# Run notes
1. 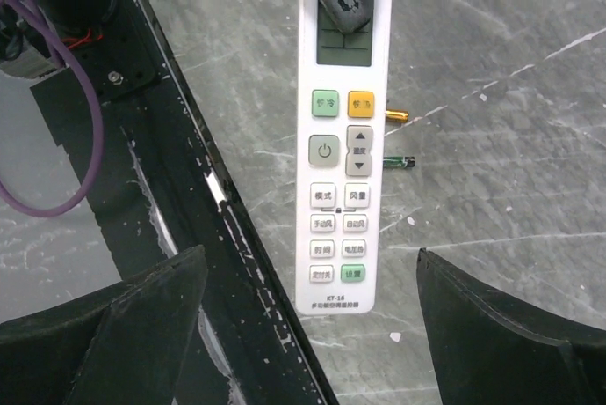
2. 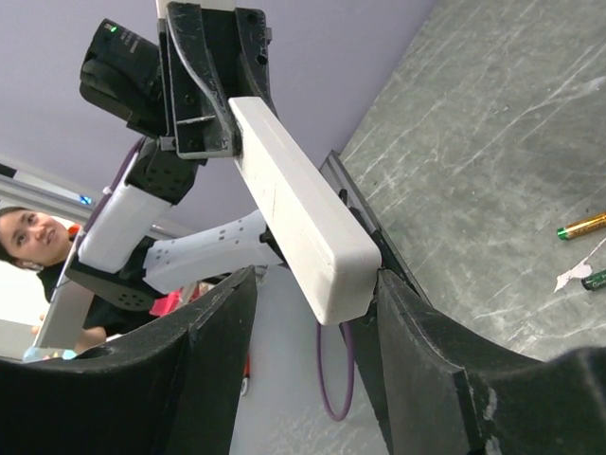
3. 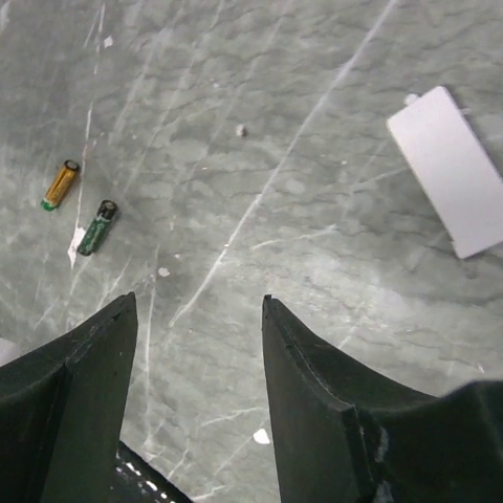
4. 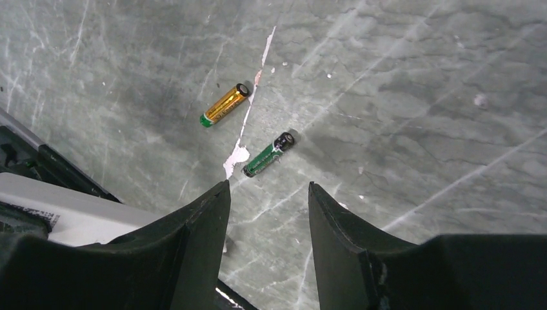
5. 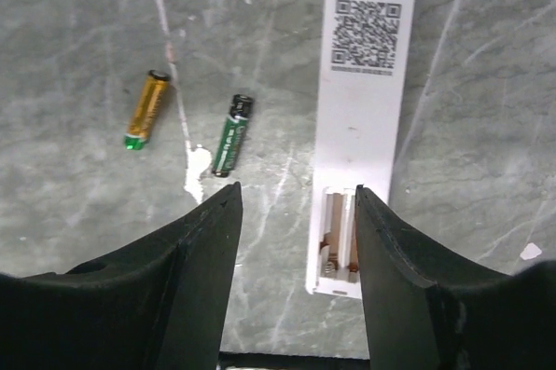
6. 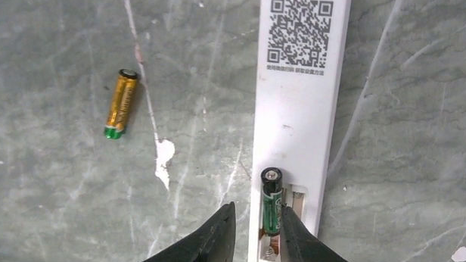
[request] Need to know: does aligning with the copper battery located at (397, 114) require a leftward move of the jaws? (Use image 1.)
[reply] no
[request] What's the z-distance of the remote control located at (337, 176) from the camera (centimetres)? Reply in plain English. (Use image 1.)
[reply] Close to 15.3 centimeters.
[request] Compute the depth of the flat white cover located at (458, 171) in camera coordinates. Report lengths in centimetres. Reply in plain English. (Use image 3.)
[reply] About 16.9 centimeters from the camera.
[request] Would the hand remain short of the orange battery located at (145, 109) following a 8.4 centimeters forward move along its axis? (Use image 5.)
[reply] no
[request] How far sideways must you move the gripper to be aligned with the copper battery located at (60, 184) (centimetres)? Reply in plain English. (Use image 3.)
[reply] It comes to 9.9 centimeters left.
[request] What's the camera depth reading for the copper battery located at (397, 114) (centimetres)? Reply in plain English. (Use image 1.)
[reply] Maybe 36.0 centimeters.
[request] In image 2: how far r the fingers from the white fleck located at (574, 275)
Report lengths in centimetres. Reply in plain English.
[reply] Estimated at 26.7 centimeters.
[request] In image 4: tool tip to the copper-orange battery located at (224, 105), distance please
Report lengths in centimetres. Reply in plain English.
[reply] 7.2 centimeters.
